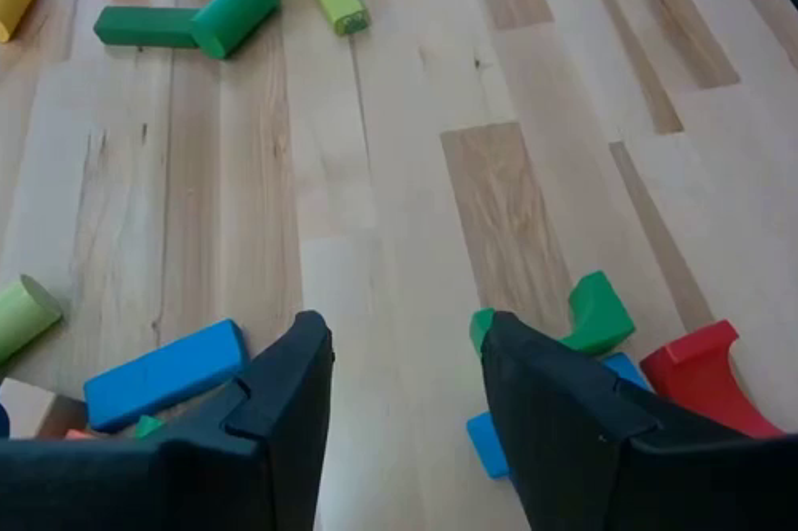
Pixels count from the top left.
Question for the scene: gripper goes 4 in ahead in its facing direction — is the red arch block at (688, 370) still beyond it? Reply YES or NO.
NO

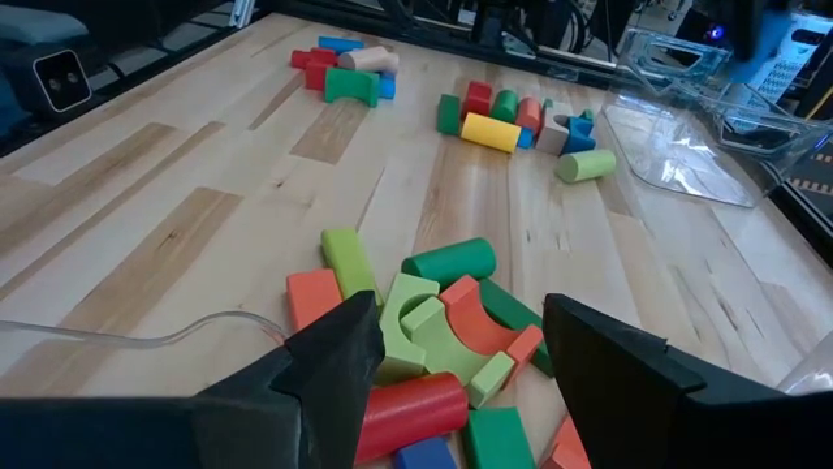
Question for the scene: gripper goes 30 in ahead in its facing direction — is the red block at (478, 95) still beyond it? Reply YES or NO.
NO

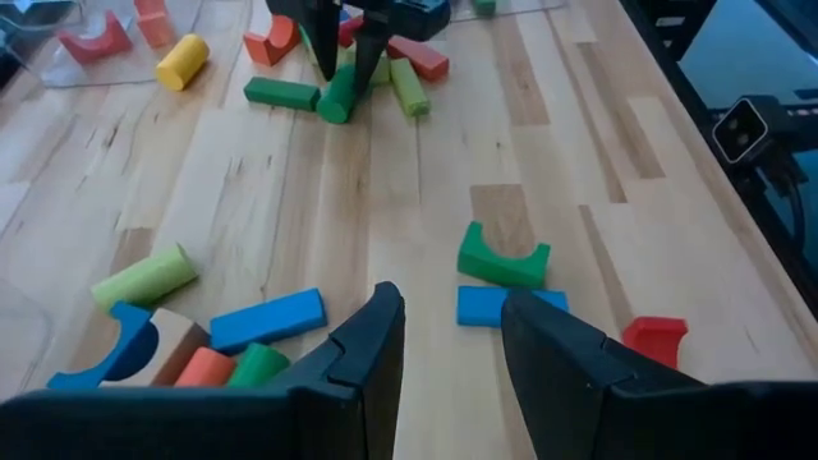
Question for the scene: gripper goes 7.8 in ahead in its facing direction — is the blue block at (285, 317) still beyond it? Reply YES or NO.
NO

